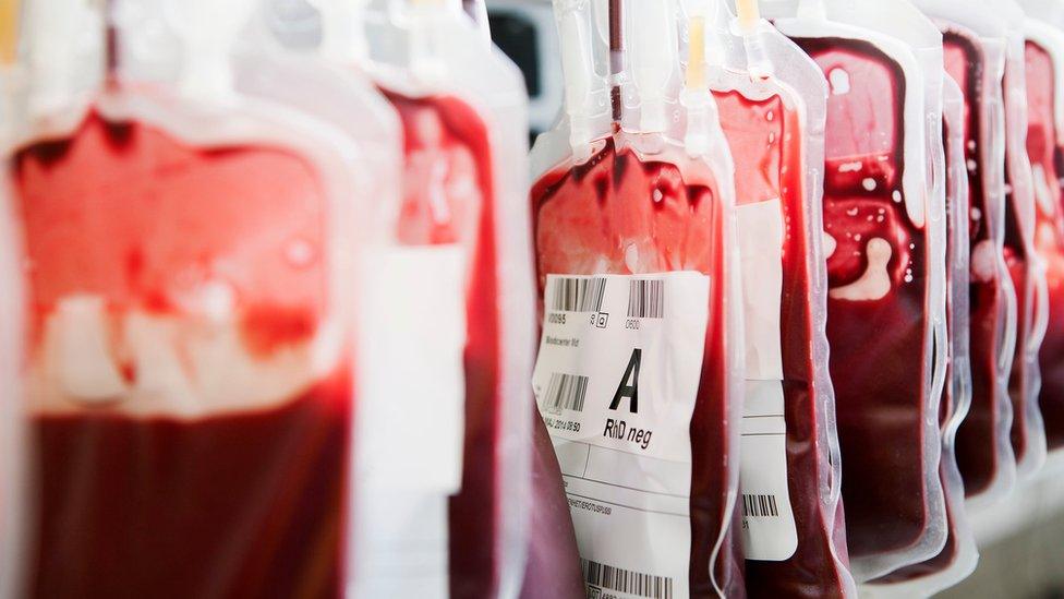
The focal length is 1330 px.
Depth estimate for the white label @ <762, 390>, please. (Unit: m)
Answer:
Looks like 0.400m.
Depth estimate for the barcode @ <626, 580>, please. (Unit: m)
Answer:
Looks like 0.387m.
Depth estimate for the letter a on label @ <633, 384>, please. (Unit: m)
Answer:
Looks like 0.392m.
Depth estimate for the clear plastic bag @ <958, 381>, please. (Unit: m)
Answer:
Looks like 0.455m.
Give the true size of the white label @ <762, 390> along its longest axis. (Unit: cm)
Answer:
10.7cm end to end.
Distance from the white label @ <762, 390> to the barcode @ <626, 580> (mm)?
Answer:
About 70mm.
